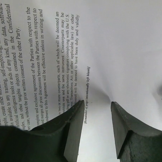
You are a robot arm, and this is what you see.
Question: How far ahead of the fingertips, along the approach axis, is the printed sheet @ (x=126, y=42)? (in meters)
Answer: 0.049 meters

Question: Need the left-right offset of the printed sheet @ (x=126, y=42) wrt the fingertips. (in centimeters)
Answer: Right by 3.2 centimeters

